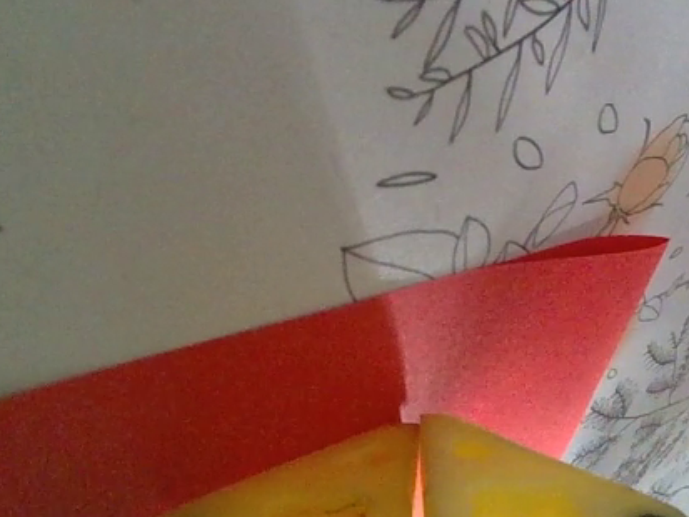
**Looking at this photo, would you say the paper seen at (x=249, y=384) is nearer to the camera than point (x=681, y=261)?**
yes

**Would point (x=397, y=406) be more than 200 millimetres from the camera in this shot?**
no

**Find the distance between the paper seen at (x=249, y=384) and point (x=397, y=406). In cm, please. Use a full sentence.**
A straight line from the paper seen at (x=249, y=384) to point (x=397, y=406) would be 2.6 centimetres long.

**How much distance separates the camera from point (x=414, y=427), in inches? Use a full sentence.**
The distance between the lens and point (x=414, y=427) is 3.5 inches.

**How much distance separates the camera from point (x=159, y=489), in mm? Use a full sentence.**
The camera sees point (x=159, y=489) at a depth of 69 millimetres.

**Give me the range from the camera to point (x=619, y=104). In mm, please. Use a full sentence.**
Relative to the camera, point (x=619, y=104) sits at a depth of 82 millimetres.

